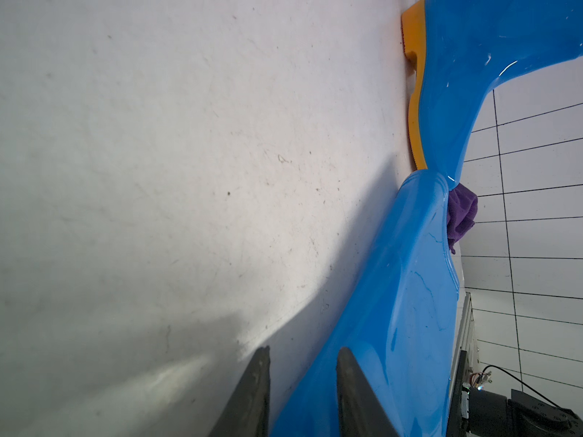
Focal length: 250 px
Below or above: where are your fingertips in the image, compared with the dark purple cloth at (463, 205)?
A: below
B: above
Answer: A
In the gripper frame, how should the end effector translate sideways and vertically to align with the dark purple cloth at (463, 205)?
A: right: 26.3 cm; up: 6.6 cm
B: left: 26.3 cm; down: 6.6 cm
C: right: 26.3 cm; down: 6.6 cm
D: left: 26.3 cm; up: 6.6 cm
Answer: C
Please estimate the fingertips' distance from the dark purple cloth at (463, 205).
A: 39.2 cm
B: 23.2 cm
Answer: A
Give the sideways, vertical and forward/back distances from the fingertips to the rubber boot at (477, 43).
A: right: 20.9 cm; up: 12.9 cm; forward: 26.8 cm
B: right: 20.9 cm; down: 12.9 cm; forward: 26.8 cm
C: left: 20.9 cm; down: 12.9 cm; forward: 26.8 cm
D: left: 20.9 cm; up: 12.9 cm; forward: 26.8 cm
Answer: A
